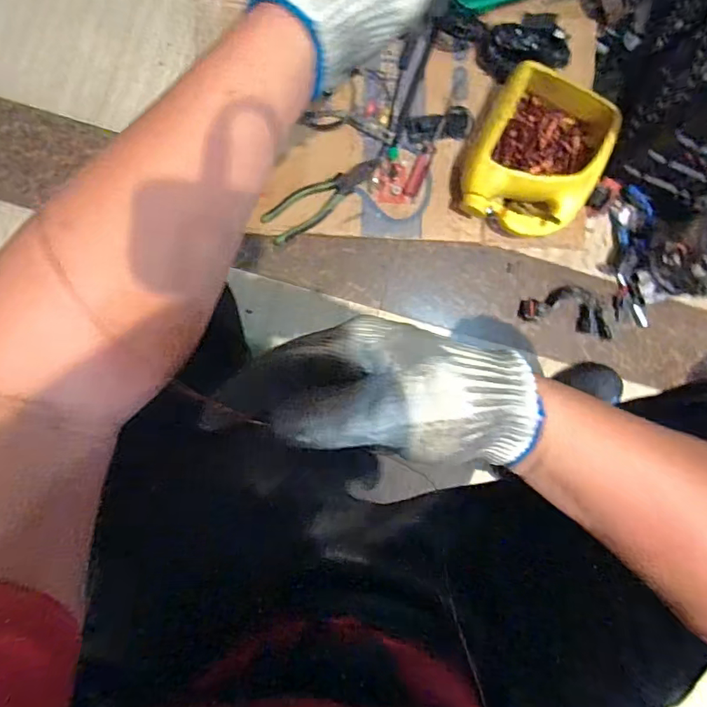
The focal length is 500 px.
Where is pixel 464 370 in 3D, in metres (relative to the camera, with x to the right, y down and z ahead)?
(0.052, 0.008, 0.234)

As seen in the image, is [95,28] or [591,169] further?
[95,28]

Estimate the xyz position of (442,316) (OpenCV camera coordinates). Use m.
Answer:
(0.145, -0.060, 0.808)

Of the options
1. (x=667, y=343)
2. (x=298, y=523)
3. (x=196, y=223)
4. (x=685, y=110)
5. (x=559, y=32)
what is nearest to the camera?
(x=196, y=223)

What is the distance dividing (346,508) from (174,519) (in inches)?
5.47

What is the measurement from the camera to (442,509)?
44.8cm

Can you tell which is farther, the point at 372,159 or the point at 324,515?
the point at 372,159

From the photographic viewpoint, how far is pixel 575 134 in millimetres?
757

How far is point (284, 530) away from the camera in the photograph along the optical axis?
0.422 m

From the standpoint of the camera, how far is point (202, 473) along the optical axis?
422 millimetres

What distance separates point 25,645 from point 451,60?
865mm

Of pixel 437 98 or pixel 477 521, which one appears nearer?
pixel 477 521

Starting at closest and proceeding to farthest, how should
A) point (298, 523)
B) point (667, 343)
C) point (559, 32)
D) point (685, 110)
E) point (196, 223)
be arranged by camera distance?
point (196, 223), point (298, 523), point (685, 110), point (559, 32), point (667, 343)

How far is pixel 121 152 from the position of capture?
0.749 ft

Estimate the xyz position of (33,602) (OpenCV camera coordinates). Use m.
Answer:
(-0.112, 0.087, 0.182)

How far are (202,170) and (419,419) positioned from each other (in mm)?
151

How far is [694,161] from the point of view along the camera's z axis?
0.663 m

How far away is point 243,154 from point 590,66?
0.783 meters

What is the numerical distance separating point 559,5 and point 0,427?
0.956 meters

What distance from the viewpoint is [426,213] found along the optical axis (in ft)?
2.560

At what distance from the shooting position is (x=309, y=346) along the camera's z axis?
0.242 metres

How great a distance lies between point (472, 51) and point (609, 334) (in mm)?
501

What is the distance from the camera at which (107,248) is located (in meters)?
0.218
